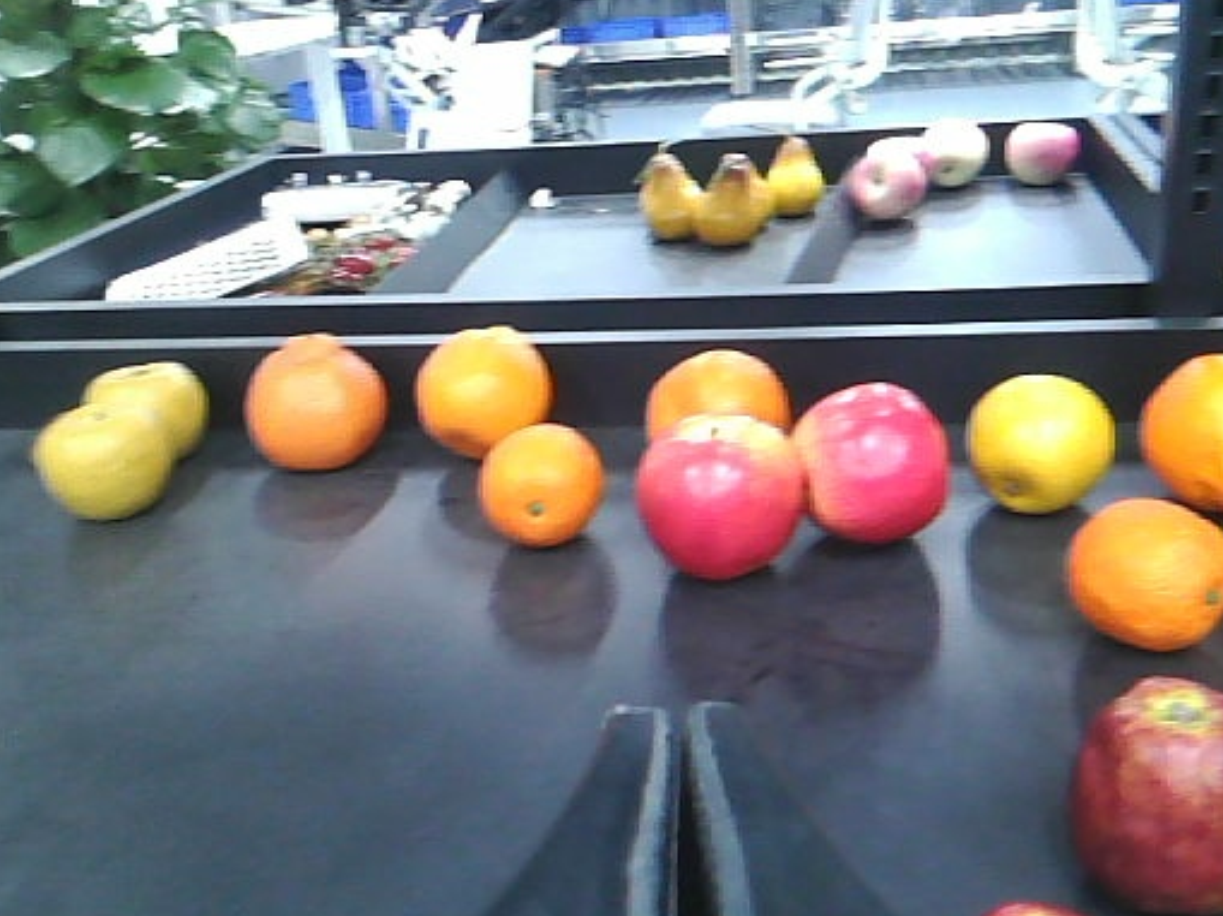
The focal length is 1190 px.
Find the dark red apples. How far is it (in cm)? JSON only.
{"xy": [1173, 794], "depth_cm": 41.0}
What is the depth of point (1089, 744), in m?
0.440
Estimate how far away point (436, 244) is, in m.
1.323
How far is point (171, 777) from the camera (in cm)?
56.5
